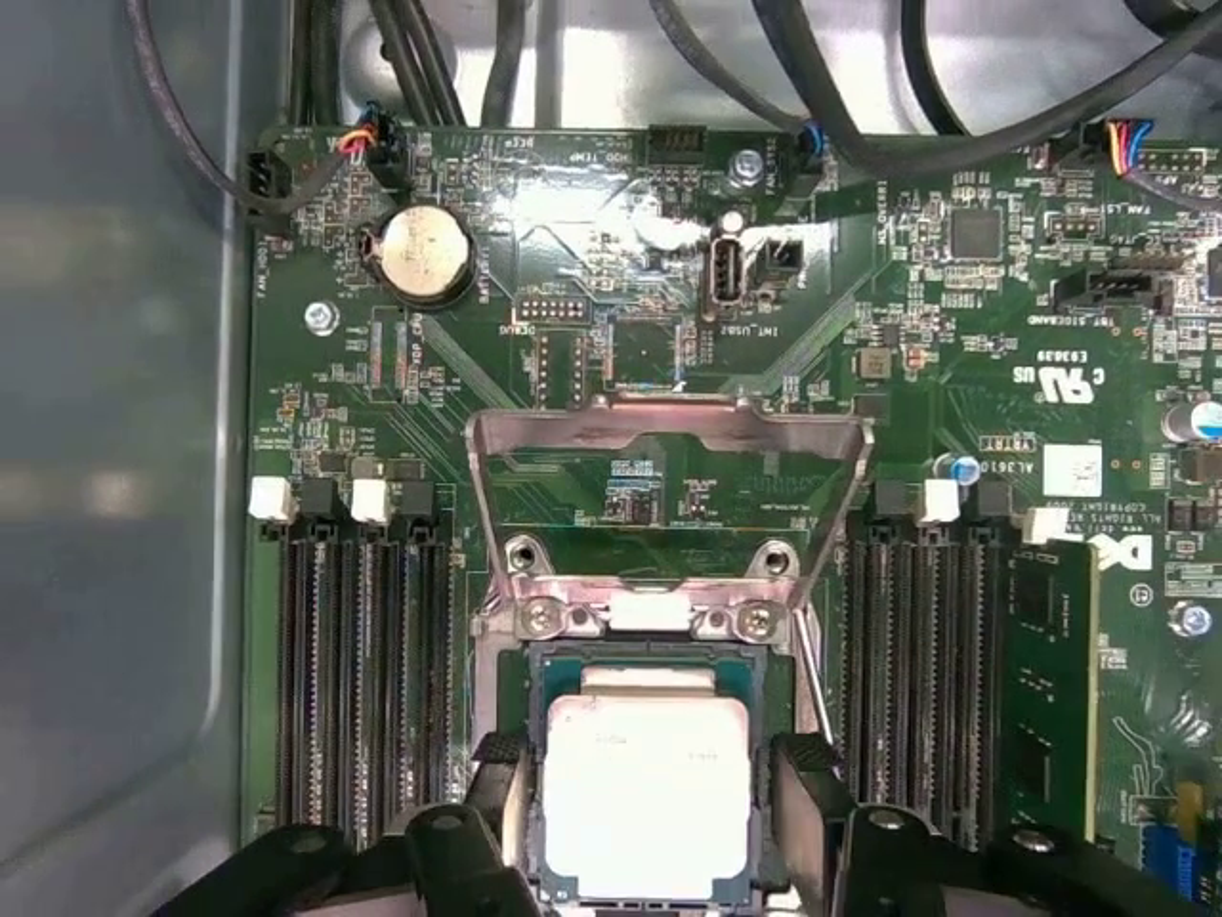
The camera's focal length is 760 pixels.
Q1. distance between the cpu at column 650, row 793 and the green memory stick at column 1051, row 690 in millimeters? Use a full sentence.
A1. The actual distance between the cpu and the green memory stick is close to 83 mm.

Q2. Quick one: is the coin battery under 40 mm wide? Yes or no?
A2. Yes

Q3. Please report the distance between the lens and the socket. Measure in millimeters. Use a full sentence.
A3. The socket has a depth from the camera of 163 mm.

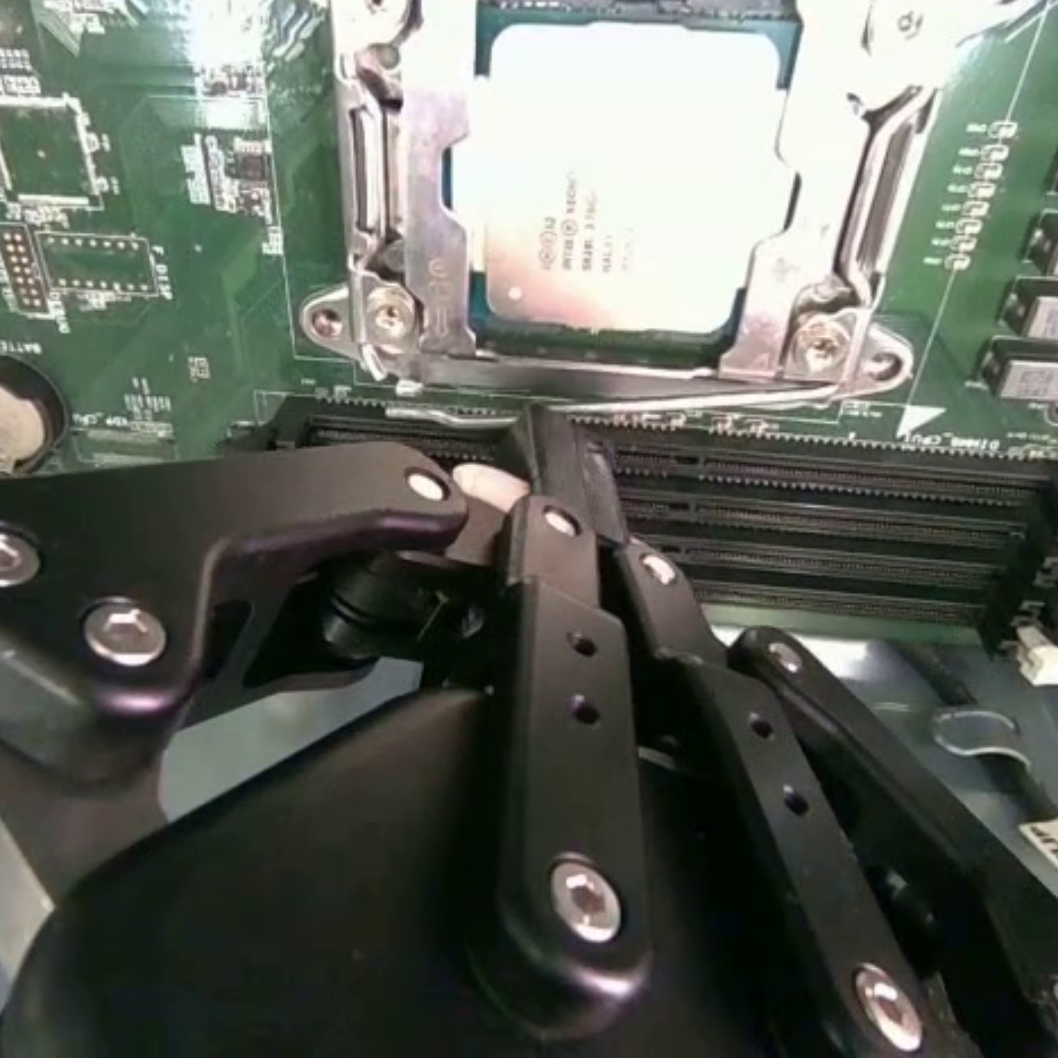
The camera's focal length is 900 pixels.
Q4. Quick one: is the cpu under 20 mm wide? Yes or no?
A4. No

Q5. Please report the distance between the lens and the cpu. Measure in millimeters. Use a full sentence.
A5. The cpu has a depth from the camera of 130 mm.

